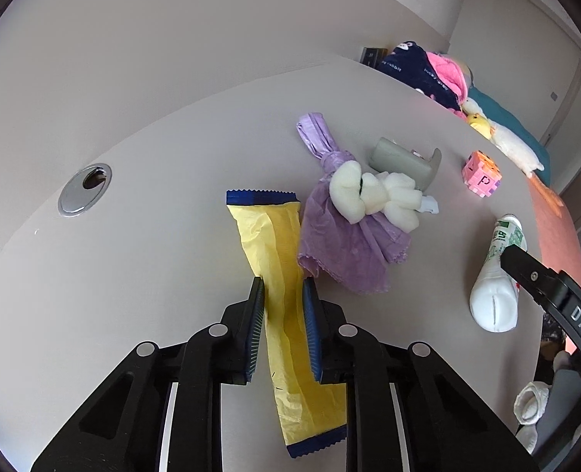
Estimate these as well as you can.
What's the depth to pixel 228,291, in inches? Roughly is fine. Around 5 inches.
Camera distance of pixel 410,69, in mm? Around 451 millimeters.
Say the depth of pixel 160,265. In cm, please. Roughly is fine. Around 13 centimeters.
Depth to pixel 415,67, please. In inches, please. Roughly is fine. Around 17 inches.
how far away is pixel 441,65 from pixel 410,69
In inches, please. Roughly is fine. Around 4 inches.
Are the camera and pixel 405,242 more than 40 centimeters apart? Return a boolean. False
